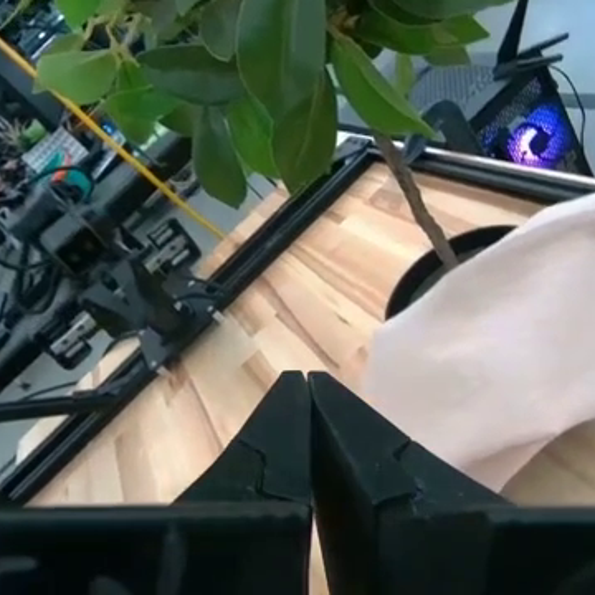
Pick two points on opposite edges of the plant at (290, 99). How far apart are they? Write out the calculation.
Actual span ~ 15.7 cm
Opposite edges: (47, 53), (425, 125)
Span in pixels = sqrt((425 - 47)**2 + (125 - 53)**2) = 385 px
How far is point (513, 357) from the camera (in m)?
0.295
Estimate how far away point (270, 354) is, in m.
0.622
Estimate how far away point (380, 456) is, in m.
0.070
